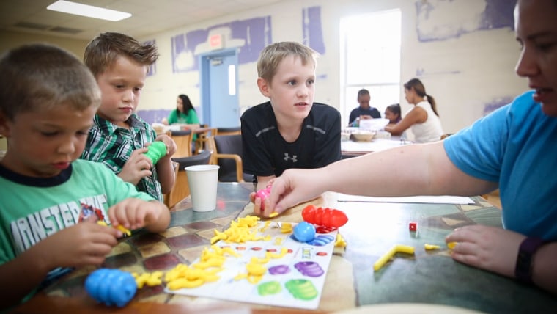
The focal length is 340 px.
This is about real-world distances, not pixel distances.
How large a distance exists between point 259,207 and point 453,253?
20.8 inches

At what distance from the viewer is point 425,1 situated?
4.88 meters

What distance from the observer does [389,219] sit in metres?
0.97

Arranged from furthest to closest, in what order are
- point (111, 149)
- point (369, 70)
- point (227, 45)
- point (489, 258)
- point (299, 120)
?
point (227, 45) > point (369, 70) > point (299, 120) > point (111, 149) > point (489, 258)

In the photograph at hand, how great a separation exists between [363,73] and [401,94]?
0.80m

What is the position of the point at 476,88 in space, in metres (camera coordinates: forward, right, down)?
(4.77, 2.82, -0.98)

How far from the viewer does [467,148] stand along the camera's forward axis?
84cm

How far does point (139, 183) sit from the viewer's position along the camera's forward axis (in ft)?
4.53

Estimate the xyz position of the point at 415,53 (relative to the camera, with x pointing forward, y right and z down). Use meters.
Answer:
(5.03, 2.06, -1.56)

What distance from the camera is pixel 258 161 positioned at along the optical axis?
1.72m

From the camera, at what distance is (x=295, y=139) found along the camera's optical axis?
182 centimetres

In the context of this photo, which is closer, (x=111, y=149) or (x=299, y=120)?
(x=111, y=149)

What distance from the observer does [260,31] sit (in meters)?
6.49

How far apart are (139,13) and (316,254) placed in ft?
24.6

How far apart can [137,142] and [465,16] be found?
4920mm

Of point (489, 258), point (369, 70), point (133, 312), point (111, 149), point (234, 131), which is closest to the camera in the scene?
point (133, 312)

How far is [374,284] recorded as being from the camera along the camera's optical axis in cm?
61

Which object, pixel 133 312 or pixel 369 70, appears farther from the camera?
pixel 369 70

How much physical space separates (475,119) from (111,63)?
16.3ft

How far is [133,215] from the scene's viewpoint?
73 cm

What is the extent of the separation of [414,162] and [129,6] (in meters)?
6.92

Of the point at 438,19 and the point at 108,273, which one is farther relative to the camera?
the point at 438,19

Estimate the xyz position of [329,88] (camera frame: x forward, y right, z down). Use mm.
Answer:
(5844, 888, -1195)
